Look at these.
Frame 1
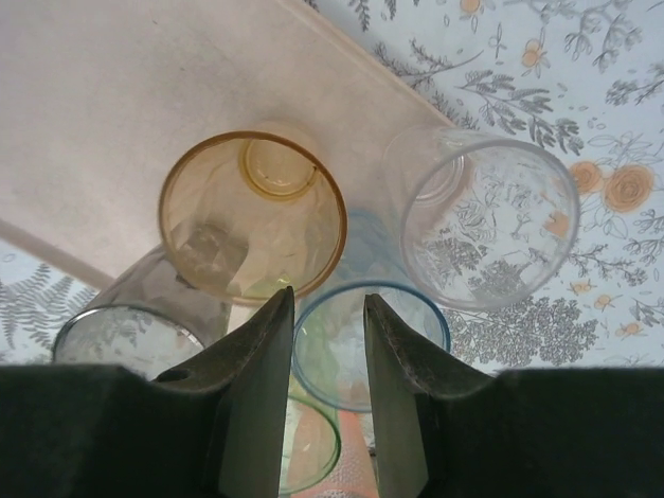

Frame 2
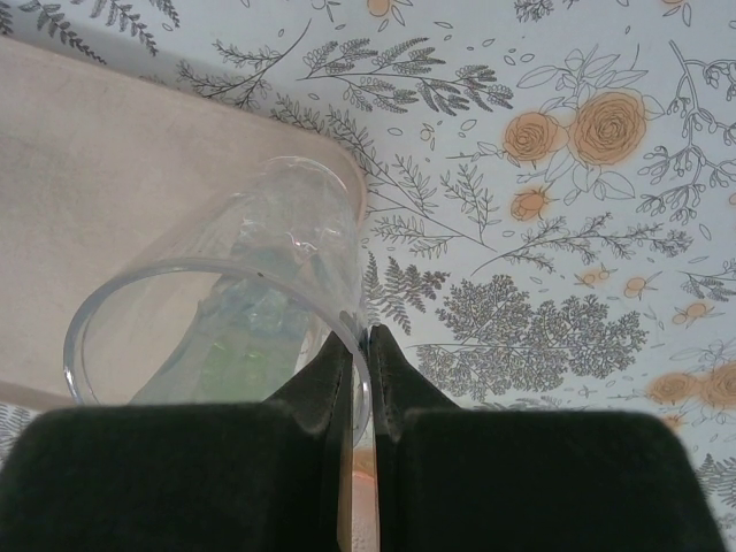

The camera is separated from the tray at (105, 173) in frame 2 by 26.3cm.
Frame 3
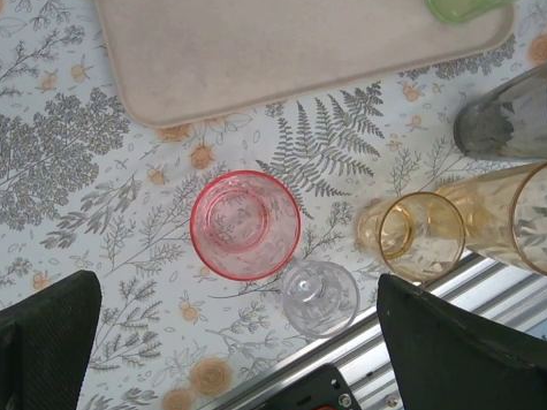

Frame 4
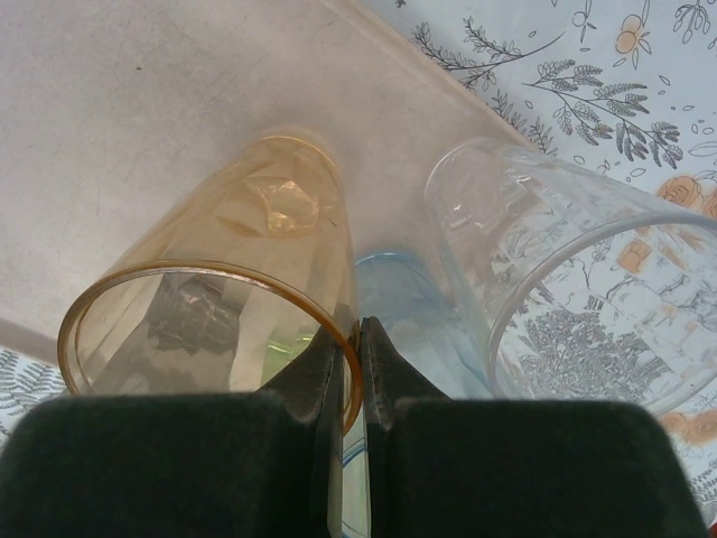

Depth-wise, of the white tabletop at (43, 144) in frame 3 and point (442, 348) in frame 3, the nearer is point (442, 348) in frame 3.
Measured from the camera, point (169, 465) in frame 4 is 3.2cm away.
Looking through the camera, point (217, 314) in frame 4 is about 18.2cm away.
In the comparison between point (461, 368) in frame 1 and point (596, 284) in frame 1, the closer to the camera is point (461, 368) in frame 1.
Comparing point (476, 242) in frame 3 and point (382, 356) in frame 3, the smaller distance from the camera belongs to point (476, 242) in frame 3.
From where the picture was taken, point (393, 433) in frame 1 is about 7.9cm away.
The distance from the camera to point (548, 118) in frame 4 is 24.0cm.
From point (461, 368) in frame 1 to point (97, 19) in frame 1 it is 31.4cm.
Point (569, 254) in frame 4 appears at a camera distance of 11.5cm.
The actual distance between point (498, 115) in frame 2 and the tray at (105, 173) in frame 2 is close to 22.7cm.
